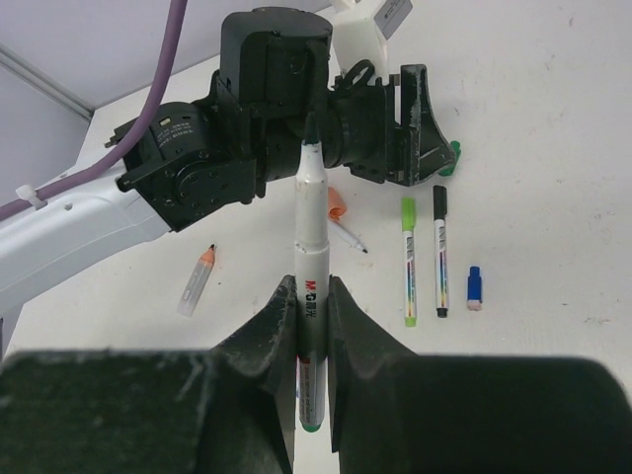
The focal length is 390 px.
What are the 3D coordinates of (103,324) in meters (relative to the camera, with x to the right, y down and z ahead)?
(-0.333, 0.131, 0.592)

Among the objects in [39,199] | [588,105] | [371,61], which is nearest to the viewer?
[39,199]

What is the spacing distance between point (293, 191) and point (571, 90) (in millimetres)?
329

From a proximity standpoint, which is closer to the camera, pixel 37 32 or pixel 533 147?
pixel 533 147

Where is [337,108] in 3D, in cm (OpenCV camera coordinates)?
(1.6, -10.4, 30.5)

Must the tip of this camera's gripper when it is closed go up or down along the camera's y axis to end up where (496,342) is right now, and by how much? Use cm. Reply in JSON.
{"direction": "down", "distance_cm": 7.2}

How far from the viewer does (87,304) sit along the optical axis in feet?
2.06

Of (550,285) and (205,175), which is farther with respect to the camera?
(550,285)

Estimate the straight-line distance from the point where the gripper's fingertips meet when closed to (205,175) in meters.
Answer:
0.14

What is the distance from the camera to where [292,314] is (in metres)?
0.11

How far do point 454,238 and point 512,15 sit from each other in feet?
0.97

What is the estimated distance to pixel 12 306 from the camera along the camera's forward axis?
26.3 cm

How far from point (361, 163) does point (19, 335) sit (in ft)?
2.35

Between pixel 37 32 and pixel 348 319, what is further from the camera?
pixel 37 32

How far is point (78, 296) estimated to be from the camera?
65.0 centimetres

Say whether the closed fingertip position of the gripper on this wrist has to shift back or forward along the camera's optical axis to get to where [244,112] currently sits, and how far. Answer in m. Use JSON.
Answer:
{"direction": "forward", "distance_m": 0.102}

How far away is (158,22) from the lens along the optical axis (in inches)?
28.13

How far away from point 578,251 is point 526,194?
7.1 cm

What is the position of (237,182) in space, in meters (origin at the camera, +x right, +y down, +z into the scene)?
(-0.056, -0.040, 0.270)

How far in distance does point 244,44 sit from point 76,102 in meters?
0.91

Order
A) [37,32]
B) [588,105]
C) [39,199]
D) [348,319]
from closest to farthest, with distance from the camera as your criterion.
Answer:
[348,319]
[39,199]
[588,105]
[37,32]

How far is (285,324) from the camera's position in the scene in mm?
97

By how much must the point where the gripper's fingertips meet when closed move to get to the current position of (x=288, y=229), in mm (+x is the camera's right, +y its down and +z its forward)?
(-35, -31, 343)

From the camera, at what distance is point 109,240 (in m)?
0.27

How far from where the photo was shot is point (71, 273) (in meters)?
0.27

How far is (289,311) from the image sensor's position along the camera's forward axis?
10.6cm

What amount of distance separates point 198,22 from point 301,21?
57.3cm
